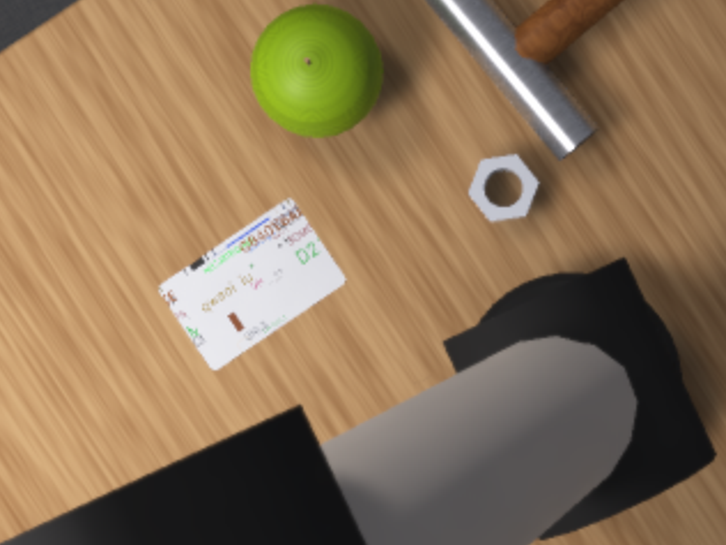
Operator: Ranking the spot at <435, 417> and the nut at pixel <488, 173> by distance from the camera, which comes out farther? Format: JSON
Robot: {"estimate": "nut at pixel <488, 173>"}
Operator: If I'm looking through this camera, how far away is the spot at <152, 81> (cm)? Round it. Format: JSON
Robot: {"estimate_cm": 93}
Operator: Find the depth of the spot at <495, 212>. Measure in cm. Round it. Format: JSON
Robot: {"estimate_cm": 89}
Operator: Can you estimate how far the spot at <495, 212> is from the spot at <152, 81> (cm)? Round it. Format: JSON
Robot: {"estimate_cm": 20}
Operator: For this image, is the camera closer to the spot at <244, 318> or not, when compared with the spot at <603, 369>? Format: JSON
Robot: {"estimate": false}
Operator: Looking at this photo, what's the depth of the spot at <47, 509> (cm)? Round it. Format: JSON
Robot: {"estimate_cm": 93}
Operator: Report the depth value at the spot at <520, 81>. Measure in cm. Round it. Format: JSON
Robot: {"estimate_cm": 88}
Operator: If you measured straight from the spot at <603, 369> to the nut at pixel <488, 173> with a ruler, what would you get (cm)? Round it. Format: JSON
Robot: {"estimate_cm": 23}
